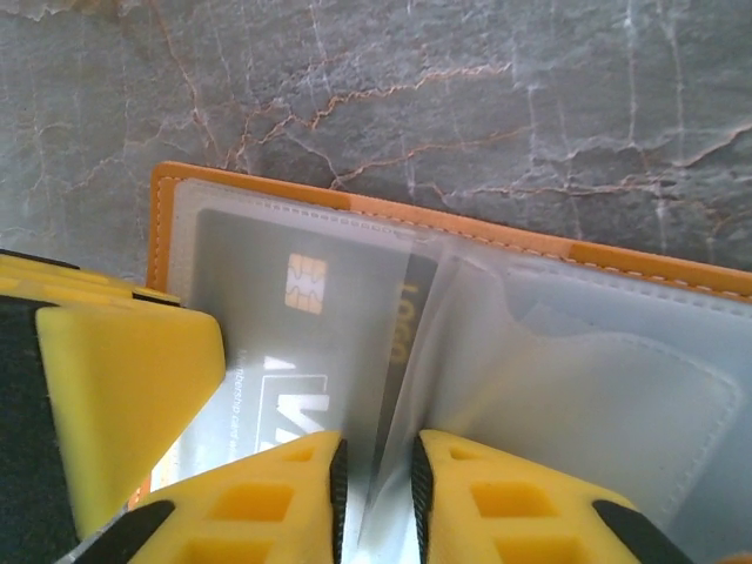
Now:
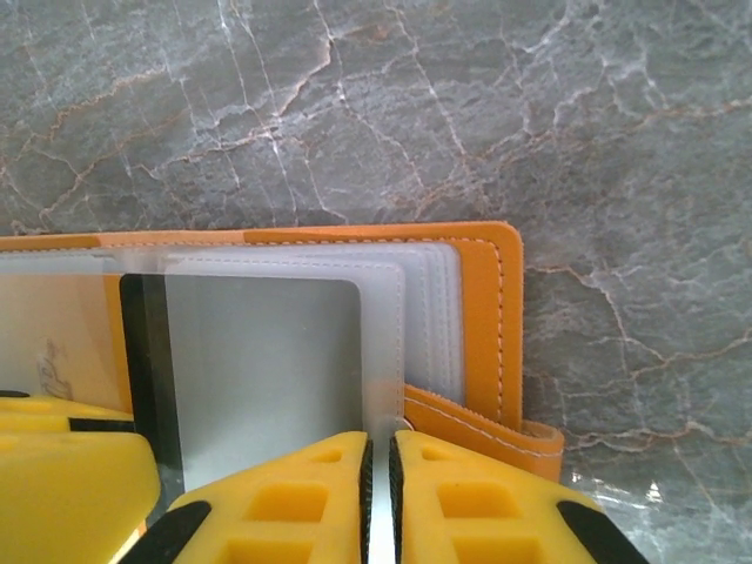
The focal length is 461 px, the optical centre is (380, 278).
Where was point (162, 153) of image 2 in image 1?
[470, 176]
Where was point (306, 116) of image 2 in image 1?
[733, 177]
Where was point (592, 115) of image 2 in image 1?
out of view
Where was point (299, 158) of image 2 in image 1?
[698, 232]
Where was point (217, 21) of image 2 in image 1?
[619, 16]
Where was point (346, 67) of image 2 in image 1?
out of view
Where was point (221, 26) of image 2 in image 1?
[623, 23]
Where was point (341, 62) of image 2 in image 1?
out of view
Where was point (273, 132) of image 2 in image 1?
[664, 187]
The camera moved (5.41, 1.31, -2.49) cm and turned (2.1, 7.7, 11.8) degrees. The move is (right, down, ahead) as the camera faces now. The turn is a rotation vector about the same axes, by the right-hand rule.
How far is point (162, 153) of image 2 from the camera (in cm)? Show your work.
Same point in image 1: (470, 176)
Lens distortion: small
Corrected for the turn = (470, 176) rotated by (-2.1, -7.7, -11.8) degrees = (387, 185)
Parallax in x = 387 - 162 = 225 px
Pixels from centre = 387 - 380 = 7 px
Depth = (focal length * move right - pixels from centre * move ahead) / parallax = (461 * 5.41 - 7 * (-2.49)) / 225 = (2494.01 - (-17.43)) / 225 = 2511.44 / 225 = 11.2 cm
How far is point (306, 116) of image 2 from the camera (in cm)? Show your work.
Same point in image 1: (733, 177)
Lens distortion: small
Corrected for the turn = (733, 177) rotated by (-2.1, -7.7, -11.8) degrees = (618, 145)
Parallax in x = 618 - 306 = 312 px
Pixels from centre = 618 - 380 = 238 px
Depth = (focal length * move right - pixels from centre * move ahead) / parallax = (461 * 5.41 - 238 * (-2.49)) / 312 = (2494.01 - (-592.62)) / 312 = 3086.63 / 312 = 9.9 cm
